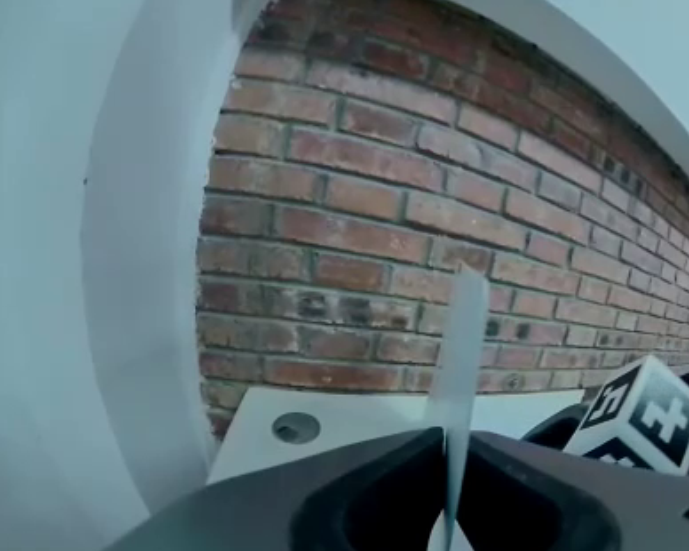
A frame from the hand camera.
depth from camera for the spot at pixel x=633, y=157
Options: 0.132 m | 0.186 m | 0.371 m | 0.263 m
0.371 m
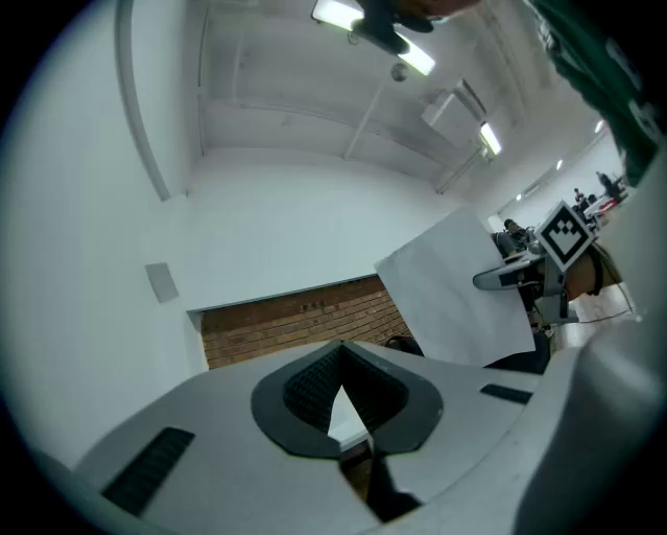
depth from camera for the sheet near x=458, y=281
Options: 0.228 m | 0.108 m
0.228 m
